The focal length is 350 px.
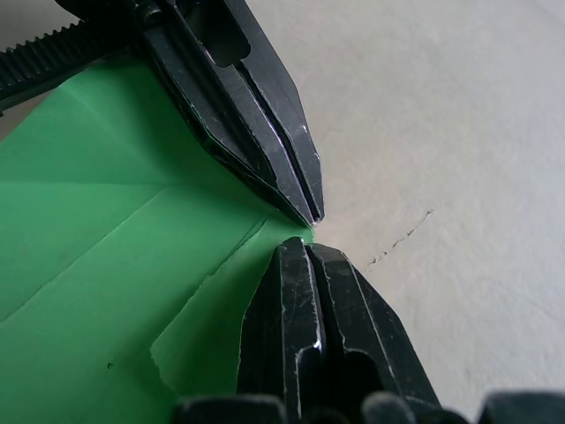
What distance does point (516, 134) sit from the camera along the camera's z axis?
5.24 inches

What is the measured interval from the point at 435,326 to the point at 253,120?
7.9 centimetres

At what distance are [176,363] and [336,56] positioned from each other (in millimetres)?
134

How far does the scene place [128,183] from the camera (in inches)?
4.22

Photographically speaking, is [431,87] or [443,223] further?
[431,87]

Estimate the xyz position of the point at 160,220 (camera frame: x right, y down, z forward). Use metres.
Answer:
(-0.037, 0.003, 0.103)

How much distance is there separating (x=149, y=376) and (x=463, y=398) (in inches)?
3.21

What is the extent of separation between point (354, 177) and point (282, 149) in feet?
0.112

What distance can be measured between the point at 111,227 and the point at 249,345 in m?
0.063

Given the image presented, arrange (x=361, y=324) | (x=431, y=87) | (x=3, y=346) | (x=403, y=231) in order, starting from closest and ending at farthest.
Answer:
(x=361, y=324) → (x=3, y=346) → (x=403, y=231) → (x=431, y=87)

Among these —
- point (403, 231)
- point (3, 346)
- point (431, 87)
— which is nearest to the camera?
point (3, 346)

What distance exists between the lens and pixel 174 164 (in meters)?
0.112

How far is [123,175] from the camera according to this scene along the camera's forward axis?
0.108 meters

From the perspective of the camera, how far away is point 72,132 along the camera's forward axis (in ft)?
0.357

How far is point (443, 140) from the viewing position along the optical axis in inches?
5.16

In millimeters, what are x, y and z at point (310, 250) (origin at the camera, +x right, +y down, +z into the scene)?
(7, 11, 93)

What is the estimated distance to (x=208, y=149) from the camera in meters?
0.105

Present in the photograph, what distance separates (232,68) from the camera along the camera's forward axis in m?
0.097

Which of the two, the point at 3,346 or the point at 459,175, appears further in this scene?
the point at 459,175

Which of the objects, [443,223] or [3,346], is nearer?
[3,346]

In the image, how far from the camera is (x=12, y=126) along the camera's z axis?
0.118 m

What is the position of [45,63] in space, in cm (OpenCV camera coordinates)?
(-6.9, -4.3, 9.9)
